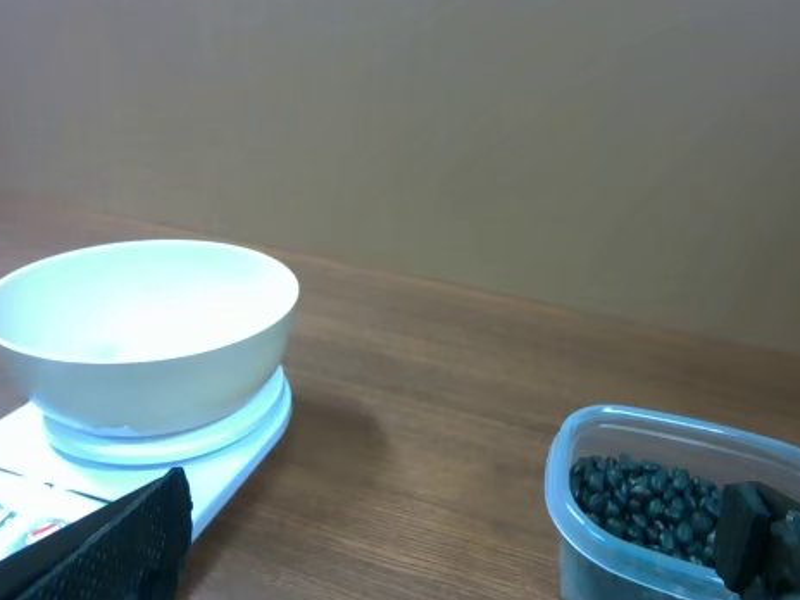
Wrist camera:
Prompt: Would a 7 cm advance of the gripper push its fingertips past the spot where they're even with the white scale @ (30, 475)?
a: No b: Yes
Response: a: No

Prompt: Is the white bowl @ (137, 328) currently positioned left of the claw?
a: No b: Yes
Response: b: Yes

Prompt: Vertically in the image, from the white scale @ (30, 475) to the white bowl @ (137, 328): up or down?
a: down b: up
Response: b: up

